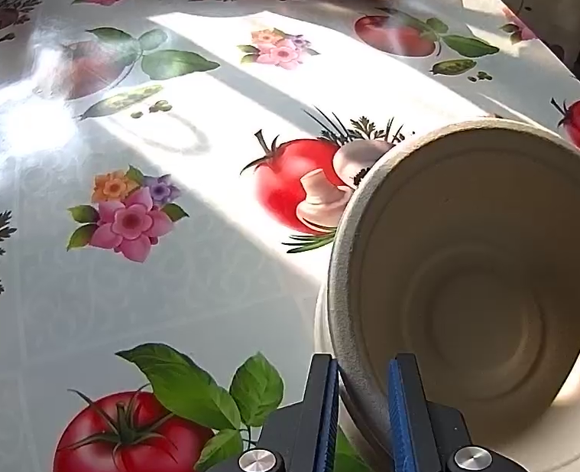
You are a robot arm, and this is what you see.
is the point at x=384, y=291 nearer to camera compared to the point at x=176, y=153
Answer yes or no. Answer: Yes.
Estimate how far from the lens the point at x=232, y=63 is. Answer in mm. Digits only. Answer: 301
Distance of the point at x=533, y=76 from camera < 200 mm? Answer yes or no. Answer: No.
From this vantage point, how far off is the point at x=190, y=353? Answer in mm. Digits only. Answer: 185
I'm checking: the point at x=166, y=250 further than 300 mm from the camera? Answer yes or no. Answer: No.
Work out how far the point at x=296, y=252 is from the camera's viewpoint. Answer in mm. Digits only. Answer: 219
